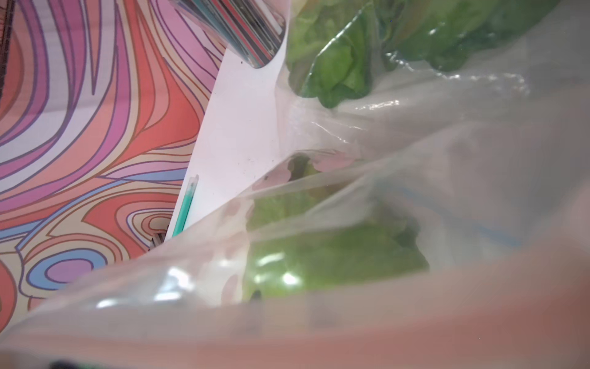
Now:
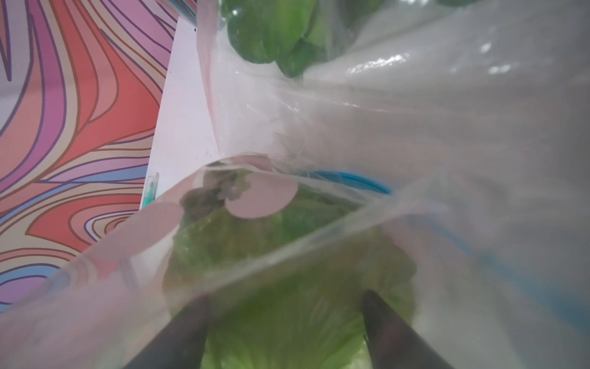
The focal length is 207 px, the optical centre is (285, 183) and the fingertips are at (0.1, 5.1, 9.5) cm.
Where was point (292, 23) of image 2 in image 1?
[331, 73]
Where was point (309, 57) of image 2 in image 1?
[343, 95]
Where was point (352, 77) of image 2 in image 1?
[373, 111]
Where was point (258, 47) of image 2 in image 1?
[307, 87]
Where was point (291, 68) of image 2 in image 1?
[329, 102]
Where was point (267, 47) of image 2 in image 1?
[312, 87]
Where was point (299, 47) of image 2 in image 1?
[336, 88]
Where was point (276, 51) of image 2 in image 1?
[318, 90]
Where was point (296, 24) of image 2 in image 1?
[334, 73]
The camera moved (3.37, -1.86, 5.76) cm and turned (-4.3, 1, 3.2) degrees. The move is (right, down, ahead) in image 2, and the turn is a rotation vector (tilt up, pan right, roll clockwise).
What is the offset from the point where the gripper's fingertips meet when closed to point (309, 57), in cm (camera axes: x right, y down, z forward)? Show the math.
Same point in image 1: (343, 95)
Lens distortion: small
With the camera's turn undone = (343, 95) rotated by (4.3, -1, -3.2) degrees = (336, 73)
Disparity in x = 336 - 309 = 27 px
Pixels from centre = 336 - 285 = 51 px
Depth = (focal length × move right - pixels from centre × move ahead) / disparity = (207 × 3.37 - 51 × 5.76) / 27 = (697.59 - 293.76) / 27 = 403.83 / 27 = 15.0 cm
Right of the camera ≈ 1.8 cm
Down from the camera ≈ -8.5 cm
Offset = (right, down, depth) - fingertips = (1.8, -8.5, 15.0) - (0.1, 5.1, 9.5) = (1.7, -13.6, 5.5) cm
Would closing now pinch that exact spot? no
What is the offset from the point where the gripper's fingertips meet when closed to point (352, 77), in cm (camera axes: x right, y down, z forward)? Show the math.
Same point in image 1: (373, 111)
Lens distortion: small
With the camera's turn undone = (373, 111) rotated by (4.3, -1, -3.2) degrees = (367, 89)
Disparity in x = 367 - 352 = 15 px
Pixels from centre = 367 - 285 = 82 px
Depth = (focal length × move right - pixels from centre × move ahead) / disparity = (207 × 3.37 - 82 × 5.76) / 15 = (697.59 - 472.32) / 15 = 225.27 / 15 = 15.0 cm
Right of the camera ≈ 4.9 cm
Down from the camera ≈ -7.2 cm
Offset = (right, down, depth) - fingertips = (4.9, -7.2, 15.0) - (0.1, 5.1, 9.5) = (4.8, -12.3, 5.5) cm
Would closing now pinch that exact spot? no
